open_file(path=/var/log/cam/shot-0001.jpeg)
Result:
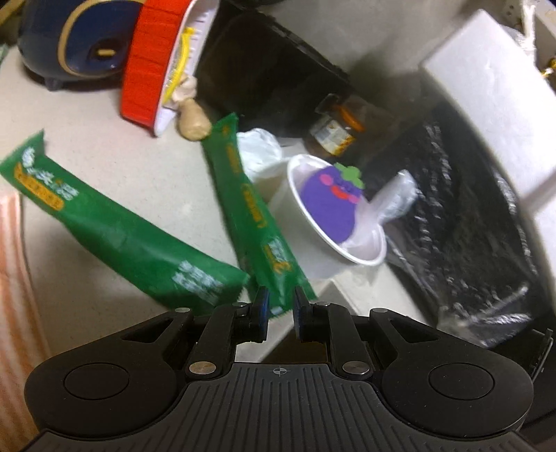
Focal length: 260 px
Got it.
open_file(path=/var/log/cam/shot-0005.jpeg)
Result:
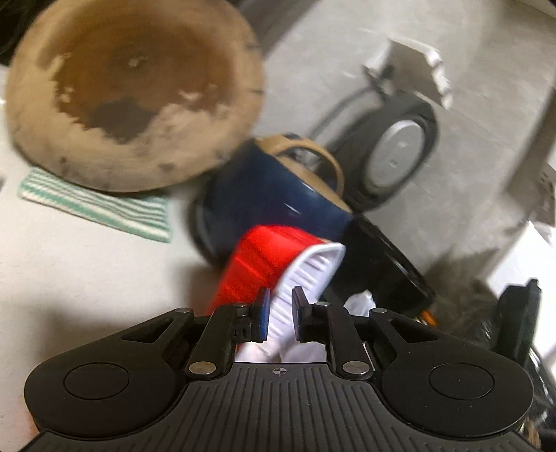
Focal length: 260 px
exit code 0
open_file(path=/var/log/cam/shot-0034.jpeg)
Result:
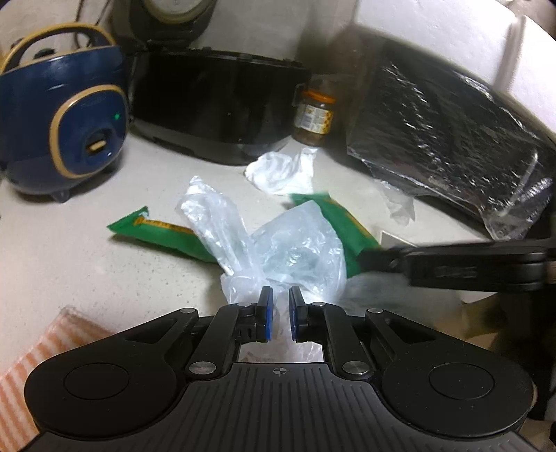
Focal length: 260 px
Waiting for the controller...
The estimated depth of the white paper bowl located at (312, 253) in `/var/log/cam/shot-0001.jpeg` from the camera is 24.4 centimetres.
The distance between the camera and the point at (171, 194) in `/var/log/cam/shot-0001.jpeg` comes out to 24.1 centimetres.
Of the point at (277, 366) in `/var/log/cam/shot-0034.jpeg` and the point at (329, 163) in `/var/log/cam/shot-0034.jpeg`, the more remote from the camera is the point at (329, 163) in `/var/log/cam/shot-0034.jpeg`.
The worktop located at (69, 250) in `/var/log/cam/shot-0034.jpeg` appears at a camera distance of 19.9 centimetres.
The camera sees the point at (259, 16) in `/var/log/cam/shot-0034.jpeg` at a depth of 49.2 centimetres.
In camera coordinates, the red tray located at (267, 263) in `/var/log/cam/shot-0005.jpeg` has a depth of 19.0 centimetres.
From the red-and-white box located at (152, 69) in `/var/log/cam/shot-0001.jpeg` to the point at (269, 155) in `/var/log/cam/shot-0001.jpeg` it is 17.7 centimetres.
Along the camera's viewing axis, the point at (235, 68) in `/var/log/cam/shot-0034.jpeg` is 30.6 centimetres out.
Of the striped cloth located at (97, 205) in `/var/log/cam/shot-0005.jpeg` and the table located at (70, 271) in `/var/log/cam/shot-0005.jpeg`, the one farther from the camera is the striped cloth.
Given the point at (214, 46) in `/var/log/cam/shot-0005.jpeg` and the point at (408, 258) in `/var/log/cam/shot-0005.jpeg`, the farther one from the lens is the point at (408, 258) in `/var/log/cam/shot-0005.jpeg`.
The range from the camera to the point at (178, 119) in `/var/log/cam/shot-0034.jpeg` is 36.1 centimetres.
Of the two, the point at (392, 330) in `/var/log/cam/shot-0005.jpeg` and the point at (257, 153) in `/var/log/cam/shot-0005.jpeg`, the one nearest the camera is the point at (392, 330) in `/var/log/cam/shot-0005.jpeg`.
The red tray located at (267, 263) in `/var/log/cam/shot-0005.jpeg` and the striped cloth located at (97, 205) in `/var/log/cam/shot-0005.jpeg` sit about 24.5 centimetres from each other.
